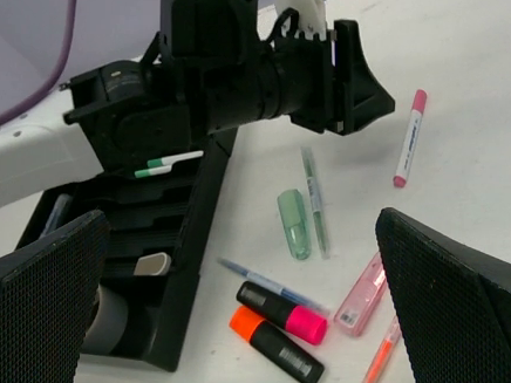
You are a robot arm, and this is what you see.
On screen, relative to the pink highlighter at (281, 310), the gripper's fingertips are higher.
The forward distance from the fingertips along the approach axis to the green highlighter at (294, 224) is 178 mm.
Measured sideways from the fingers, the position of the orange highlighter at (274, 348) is 28 mm right.
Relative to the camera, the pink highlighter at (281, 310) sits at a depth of 438 mm.
